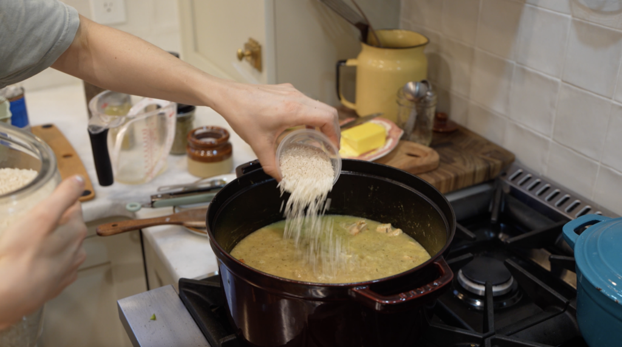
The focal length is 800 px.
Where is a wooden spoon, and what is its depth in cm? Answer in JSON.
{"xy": [163, 220], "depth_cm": 132.5}
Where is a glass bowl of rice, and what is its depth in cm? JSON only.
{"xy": [313, 142], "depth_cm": 121.5}
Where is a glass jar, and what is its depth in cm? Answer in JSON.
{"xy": [420, 115], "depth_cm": 154.1}
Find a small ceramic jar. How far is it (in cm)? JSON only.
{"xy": [209, 152], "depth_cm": 149.2}
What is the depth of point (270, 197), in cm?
126.7
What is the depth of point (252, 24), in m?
1.625
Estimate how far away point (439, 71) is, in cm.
165.1
